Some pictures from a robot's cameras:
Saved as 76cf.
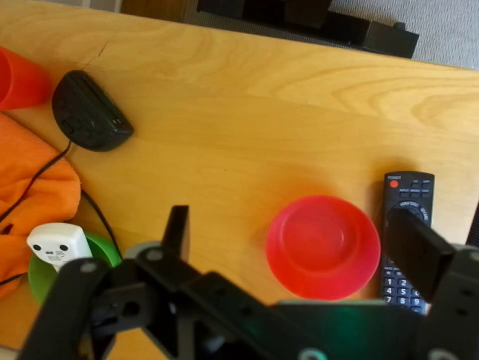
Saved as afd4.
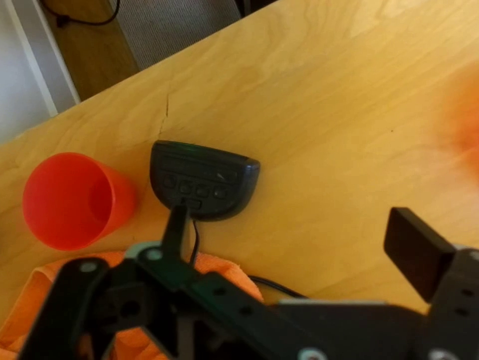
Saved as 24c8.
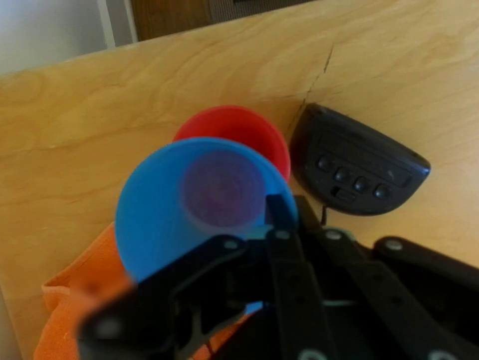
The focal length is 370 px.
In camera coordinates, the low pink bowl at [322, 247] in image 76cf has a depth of 45.1 cm.
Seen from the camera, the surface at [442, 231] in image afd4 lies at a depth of 34.1 cm.
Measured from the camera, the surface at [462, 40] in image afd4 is 34.7 cm away.
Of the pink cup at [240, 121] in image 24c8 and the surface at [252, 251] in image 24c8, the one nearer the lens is the surface at [252, 251] in image 24c8.
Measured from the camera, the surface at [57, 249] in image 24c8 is 33.2 cm away.
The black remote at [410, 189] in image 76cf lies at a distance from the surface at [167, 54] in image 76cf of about 32.2 cm.
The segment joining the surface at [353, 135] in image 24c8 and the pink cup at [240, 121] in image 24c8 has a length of 8.9 cm.
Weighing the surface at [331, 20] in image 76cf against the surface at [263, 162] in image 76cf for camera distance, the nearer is the surface at [263, 162] in image 76cf.
